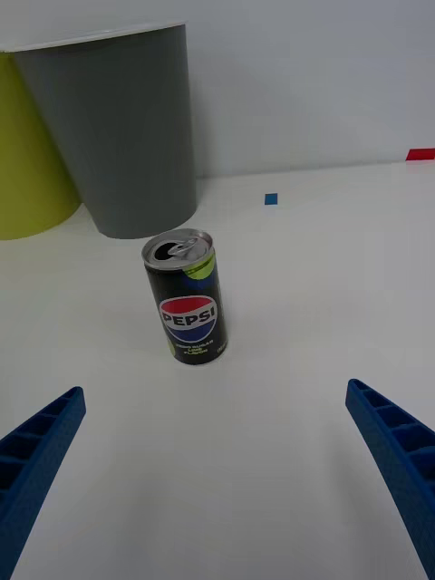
Input: Does the small black aluminium can located at column 183, row 275 surpass 3 cm in width?
A) No B) Yes
Output: B) Yes
Input: Sanity check: how long is the small black aluminium can located at column 183, row 275 really?
A) 16.8 cm B) 11.1 cm C) 25.5 cm D) 7.3 cm
Output: B) 11.1 cm
Input: How far back from the lens is the gray bin located at column 124, row 125?
A) 20.6 cm B) 38.6 cm C) 5.9 cm D) 11.0 cm
Output: B) 38.6 cm
Input: Roughly how far is the small black aluminium can located at column 183, row 275 from the gray bin located at column 124, row 125 in the actual scene?
A) 23.8 cm B) 12.3 cm
Output: A) 23.8 cm
